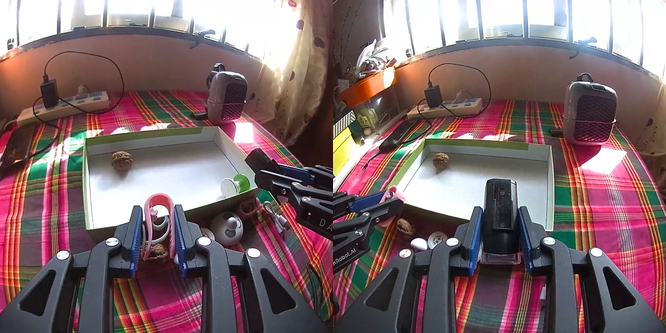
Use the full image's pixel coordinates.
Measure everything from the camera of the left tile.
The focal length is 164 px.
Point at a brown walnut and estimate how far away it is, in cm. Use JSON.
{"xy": [121, 160], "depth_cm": 22.0}
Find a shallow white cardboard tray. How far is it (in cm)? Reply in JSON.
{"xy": [157, 174], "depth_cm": 23.8}
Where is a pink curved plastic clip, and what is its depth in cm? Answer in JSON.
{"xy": [159, 200], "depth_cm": 11.7}
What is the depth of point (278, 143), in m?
0.368
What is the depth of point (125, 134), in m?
0.244
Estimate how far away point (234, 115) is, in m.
0.362
